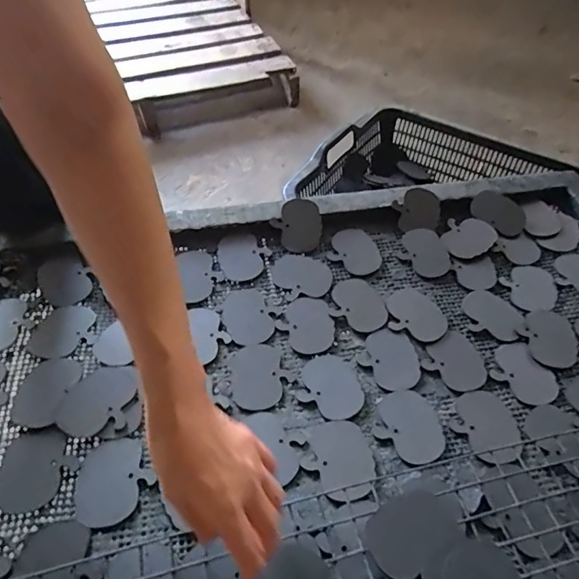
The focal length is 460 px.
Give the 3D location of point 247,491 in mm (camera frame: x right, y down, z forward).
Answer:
(-28, 139, 322)

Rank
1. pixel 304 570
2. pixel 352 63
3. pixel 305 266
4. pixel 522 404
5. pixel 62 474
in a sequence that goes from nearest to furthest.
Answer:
pixel 304 570
pixel 62 474
pixel 522 404
pixel 305 266
pixel 352 63

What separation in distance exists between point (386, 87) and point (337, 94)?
15.2cm

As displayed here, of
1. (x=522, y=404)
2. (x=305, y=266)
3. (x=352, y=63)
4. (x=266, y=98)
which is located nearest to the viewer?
(x=522, y=404)

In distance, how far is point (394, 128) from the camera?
987mm

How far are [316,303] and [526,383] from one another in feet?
0.84

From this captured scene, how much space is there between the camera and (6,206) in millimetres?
581

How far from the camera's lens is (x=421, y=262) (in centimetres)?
61.4

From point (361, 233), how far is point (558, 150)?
2.358ft

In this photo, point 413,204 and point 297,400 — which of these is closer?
point 297,400

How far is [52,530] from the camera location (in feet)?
1.35

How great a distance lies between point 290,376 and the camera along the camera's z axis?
1.716 ft

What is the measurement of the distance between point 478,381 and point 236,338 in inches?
11.02

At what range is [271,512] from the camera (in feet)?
1.11

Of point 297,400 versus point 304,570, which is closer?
point 304,570

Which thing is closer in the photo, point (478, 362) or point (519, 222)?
point (478, 362)

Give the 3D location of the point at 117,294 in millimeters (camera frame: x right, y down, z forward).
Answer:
(-111, 3, 302)

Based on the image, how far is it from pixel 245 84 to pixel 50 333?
37.20 inches

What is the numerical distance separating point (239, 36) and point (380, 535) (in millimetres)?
1350

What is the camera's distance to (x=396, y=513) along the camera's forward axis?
406 mm

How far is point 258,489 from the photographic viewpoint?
0.34 metres

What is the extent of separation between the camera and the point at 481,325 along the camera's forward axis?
1.828 feet

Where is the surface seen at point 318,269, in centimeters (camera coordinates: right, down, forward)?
(4.0, -2.7, 61.4)
